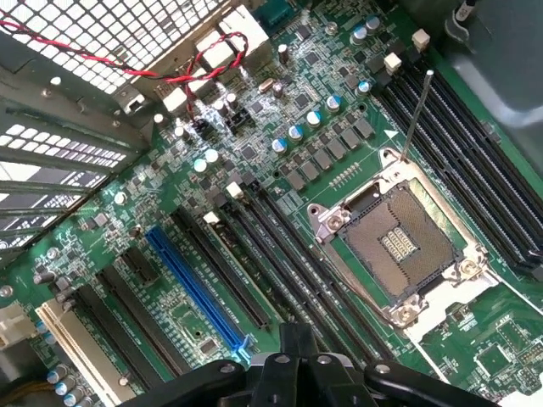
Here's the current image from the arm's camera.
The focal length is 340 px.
(1) Work out how far the spot at (389, 46) is from the camera's viewpoint.
Solution: Around 20.0 centimetres
(2) Tell me the distance from the viewpoint to the spot at (378, 258).
Solution: Around 20.4 centimetres
(3) What is the Euclidean distance between the spot at (138, 268) and the spot at (378, 258)?
Solution: Around 14.8 centimetres
(4) Based on this photo, what's the distance between the spot at (341, 234) and the spot at (215, 300)?
Solution: Around 8.9 centimetres
(5) Could you estimate how far the spot at (341, 234) is from the camera?
Solution: Around 20.3 centimetres
(6) If I'm looking through this camera, how far away is the spot at (317, 20)?
Solution: Around 20.6 centimetres
(7) distance from camera to the spot at (138, 268)?
Solution: Around 20.5 centimetres
